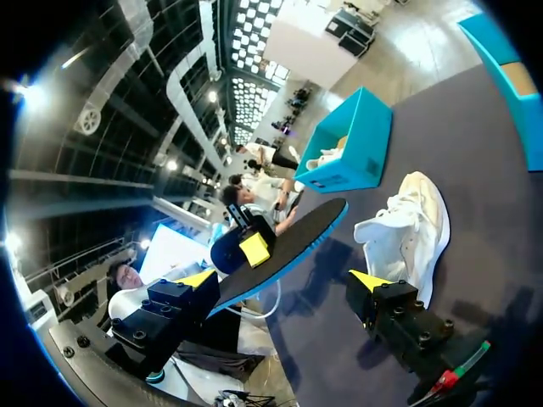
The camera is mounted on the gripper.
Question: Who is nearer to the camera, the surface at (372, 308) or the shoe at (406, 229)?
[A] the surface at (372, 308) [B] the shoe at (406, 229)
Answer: [A]

